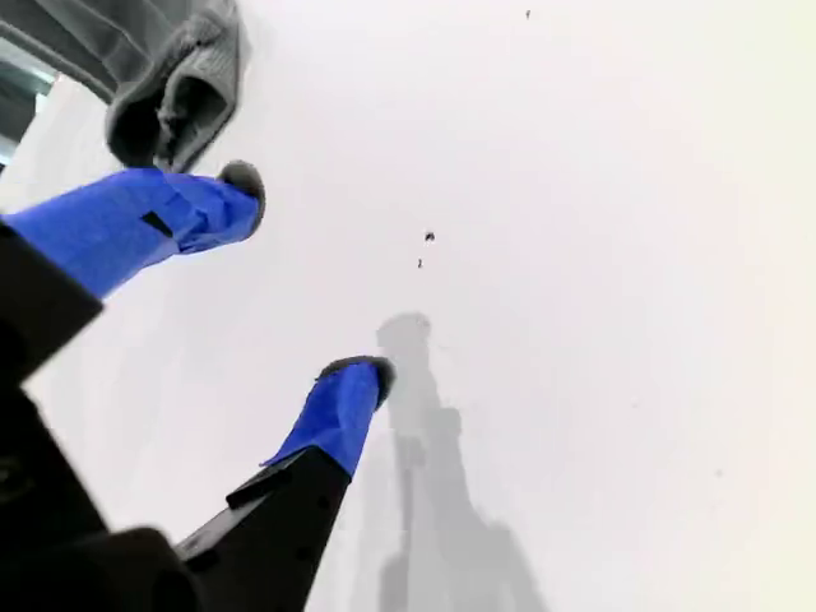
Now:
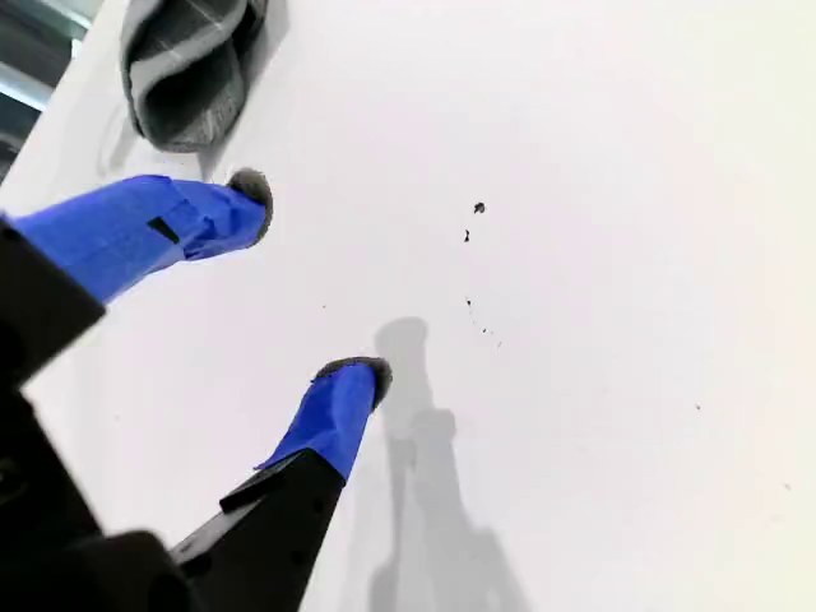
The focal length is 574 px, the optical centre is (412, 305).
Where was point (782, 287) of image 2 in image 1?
[715, 295]
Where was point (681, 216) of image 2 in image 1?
[626, 234]
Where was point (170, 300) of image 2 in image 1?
[154, 331]
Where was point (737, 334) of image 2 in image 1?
[679, 339]
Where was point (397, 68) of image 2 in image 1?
[367, 106]
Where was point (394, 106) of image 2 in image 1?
[366, 141]
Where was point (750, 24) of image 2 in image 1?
[679, 63]
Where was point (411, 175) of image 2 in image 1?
[383, 204]
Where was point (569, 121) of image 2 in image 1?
[525, 152]
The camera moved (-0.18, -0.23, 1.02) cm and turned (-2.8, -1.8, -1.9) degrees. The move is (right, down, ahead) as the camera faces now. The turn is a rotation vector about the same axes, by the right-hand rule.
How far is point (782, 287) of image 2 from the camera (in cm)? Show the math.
Same point in image 1: (715, 295)
Lens distortion: small
Corrected for the turn = (715, 295) rotated by (2.8, 1.8, 1.9) degrees = (740, 277)
Shift in x = 740 - 782 = -42 px
Pixels from centre = 740 - 412 = 328 px
Depth = (focal length * move right - pixels from centre * move ahead) / shift = (574 * (-0.18) - 328 * 1.02) / (-42) = (-103.32 - 334.56) / (-42) = -437.88 / (-42) = 10.4 cm
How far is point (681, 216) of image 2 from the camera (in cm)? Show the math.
Same point in image 1: (626, 234)
Lens distortion: small
Corrected for the turn = (626, 234) rotated by (2.8, 1.8, 1.9) degrees = (651, 212)
Shift in x = 651 - 681 = -30 px
Pixels from centre = 651 - 412 = 239 px
Depth = (focal length * move right - pixels from centre * move ahead) / shift = (574 * (-0.18) - 239 * 1.02) / (-30) = (-103.32 - 243.78) / (-30) = -347.1 / (-30) = 11.6 cm
